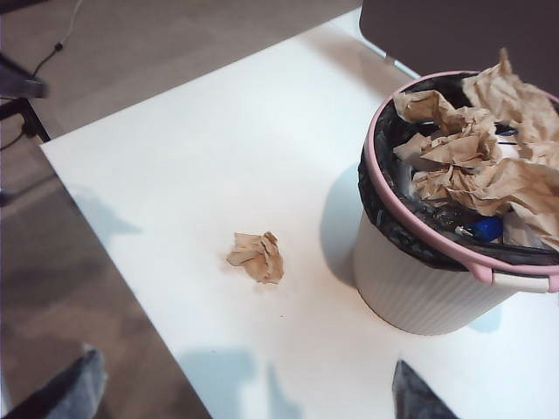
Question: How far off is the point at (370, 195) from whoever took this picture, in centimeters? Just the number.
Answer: 37.4

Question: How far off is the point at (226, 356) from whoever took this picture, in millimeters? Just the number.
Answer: 520

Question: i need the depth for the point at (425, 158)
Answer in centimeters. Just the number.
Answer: 38.7

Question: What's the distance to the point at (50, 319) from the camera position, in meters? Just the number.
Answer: 1.288

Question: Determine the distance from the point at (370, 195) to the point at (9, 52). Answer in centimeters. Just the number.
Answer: 242.9

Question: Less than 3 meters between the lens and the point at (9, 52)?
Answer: yes

